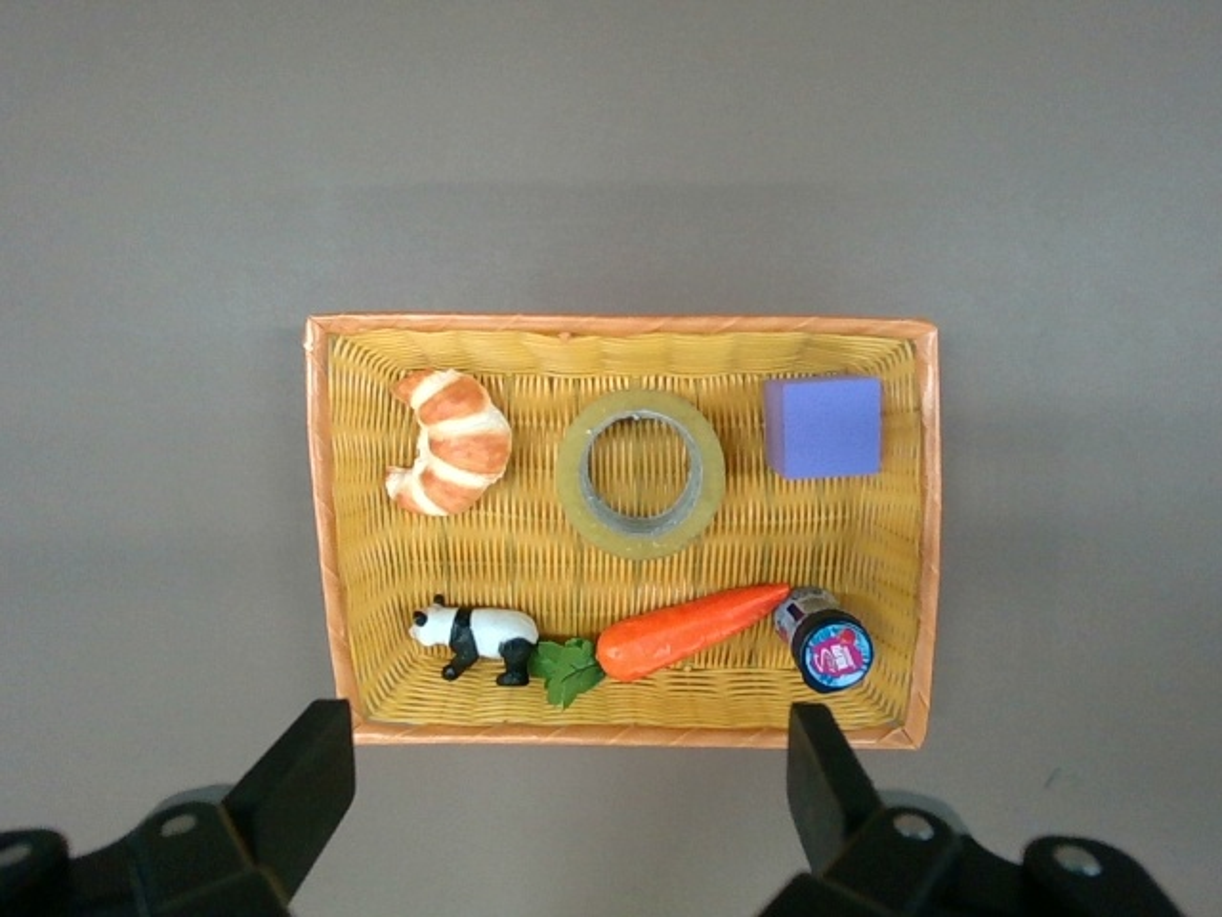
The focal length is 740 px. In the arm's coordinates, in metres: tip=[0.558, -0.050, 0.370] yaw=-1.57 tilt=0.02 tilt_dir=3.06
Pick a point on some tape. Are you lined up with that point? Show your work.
Tape: pixel (631, 535)
Where the gripper would land: (604, 498)
Gap right in the picture ≈ 0.018 m
Gap up in the picture ≈ -0.018 m
Picture right, in the arm's axes = (cos(yaw), sin(yaw)) = (cos(-1.57), sin(-1.57)) = (0.001, -1.000)
Picture up, in the arm's axes = (-sin(yaw), cos(yaw)) = (1.000, 0.001)
Move = gap right × picture right + gap up × picture up = 0.018 × (0.001, -1.000) + (-0.018) × (1.000, 0.001) = (-0.018, -0.018) m
Goal = tip + move = (0.558, -0.050) + (-0.018, -0.018) = (0.540, -0.068) m
Length of the move = √((-0.018)² + (-0.018)²) = 0.025 m
Lined up (within 0.02 m)? 0.025 ≥ 0.02, so no
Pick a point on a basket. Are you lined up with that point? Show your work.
Basket: pixel (854, 535)
Where the gripper would land: (604, 498)
Gap right in the picture ≈ 0.179 m
Gap up in the picture ≈ -0.031 m
Picture right, in the arm's axes = (cos(yaw), sin(yaw)) = (cos(-1.57), sin(-1.57)) = (0.001, -1.000)
Picture up, in the arm's axes = (-sin(yaw), cos(yaw)) = (1.000, 0.001)
Move = gap right × picture right + gap up × picture up = 0.179 × (0.001, -1.000) + (-0.031) × (1.000, 0.001) = (-0.031, -0.179) m
Goal = tip + move = (0.558, -0.050) + (-0.031, -0.179) = (0.527, -0.229) m
Length of the move = √((-0.031)² + (-0.179)²) = 0.182 m
Lined up (within 0.02 m)? 0.182 ≥ 0.02, so no
